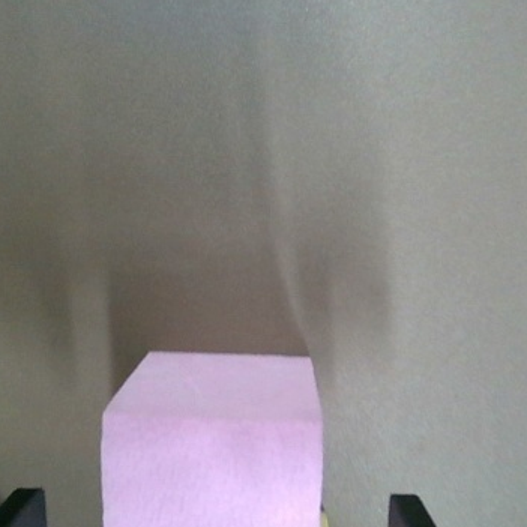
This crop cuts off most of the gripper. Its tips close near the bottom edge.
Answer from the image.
What's the camera depth reading for the pink block at (212, 436)? No need to be exact.
=> About 6 inches from the camera.
My hand camera: how far up or down to the pink block at (212, 436) from my aim? No need to be exact.
=> 1 inch up in the tool frame.
